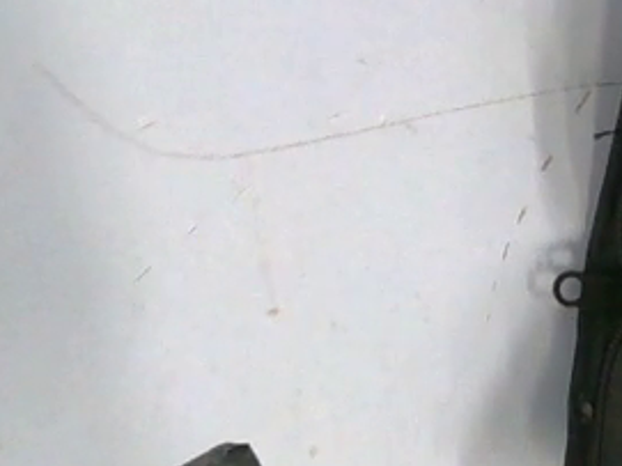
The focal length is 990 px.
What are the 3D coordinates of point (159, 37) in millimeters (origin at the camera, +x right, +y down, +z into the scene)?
(-36, -48, 272)

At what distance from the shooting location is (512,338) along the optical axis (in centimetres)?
27.5

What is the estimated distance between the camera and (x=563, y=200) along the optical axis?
0.27 metres

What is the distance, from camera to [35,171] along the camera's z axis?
0.917ft

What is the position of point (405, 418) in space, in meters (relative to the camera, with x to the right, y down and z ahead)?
(0.027, 0.053, 0.281)

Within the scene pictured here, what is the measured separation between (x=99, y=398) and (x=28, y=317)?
0.091 feet

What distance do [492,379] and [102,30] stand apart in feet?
0.45

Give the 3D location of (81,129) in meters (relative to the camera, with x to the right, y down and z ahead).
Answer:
(-0.056, -0.025, 0.277)

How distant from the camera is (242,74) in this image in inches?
10.69

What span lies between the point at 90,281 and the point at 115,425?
4.1cm

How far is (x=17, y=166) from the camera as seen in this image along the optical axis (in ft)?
0.92

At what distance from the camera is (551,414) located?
0.28m

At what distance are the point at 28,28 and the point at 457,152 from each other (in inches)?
4.34

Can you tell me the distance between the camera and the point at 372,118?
0.27 metres

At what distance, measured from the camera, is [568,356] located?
0.902ft

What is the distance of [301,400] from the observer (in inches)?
11.14

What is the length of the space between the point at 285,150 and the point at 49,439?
103mm

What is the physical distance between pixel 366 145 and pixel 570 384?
0.09m
